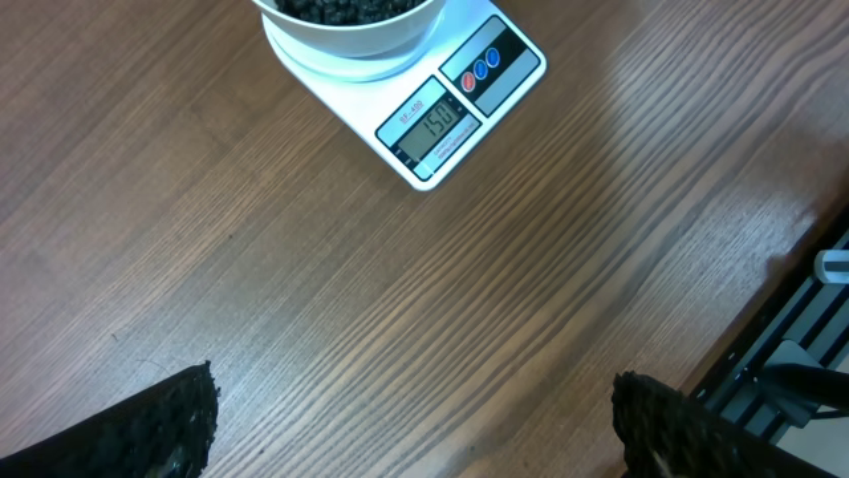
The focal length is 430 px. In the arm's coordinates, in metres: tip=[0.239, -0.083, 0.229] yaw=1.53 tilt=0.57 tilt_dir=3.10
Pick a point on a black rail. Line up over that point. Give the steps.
Black rail: pixel (718, 384)
Going straight down, the gripper lands at: (424, 319)
Offset right in the image ≈ 0.234 m
Offset up in the image ≈ -0.050 m
Image right, in the arm's axes = (cos(yaw), sin(yaw)) = (cos(1.53), sin(1.53)) = (0.041, 0.999)
Image up, in the arm's axes = (-sin(yaw), cos(yaw)) = (-0.999, 0.041)
Move = offset right × image right + offset up × image up = 0.234 × (0.041, 0.999) + (-0.050) × (-0.999, 0.041) = (0.060, 0.232) m
Goal = tip + move = (0.239, -0.083) + (0.060, 0.232) = (0.299, 0.149) m
Length of the move = √(0.060² + 0.232²) = 0.240 m
Lined up already (within 0.02 m)? 0.240 ≥ 0.02, so no
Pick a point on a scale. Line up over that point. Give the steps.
Scale: pixel (498, 60)
Going straight down, the gripper lands at: (424, 319)
Offset right in the image ≈ 0.056 m
Offset up in the image ≈ 0.203 m
Image right, in the arm's axes = (cos(yaw), sin(yaw)) = (cos(1.53), sin(1.53)) = (0.041, 0.999)
Image up, in the arm's axes = (-sin(yaw), cos(yaw)) = (-0.999, 0.041)
Move = offset right × image right + offset up × image up = 0.056 × (0.041, 0.999) + 0.203 × (-0.999, 0.041) = (-0.201, 0.064) m
Goal = tip + move = (0.239, -0.083) + (-0.201, 0.064) = (0.038, -0.019) m
Length of the move = √((-0.201)² + 0.064²) = 0.211 m
Lined up already (within 0.02 m)? 0.211 ≥ 0.02, so no
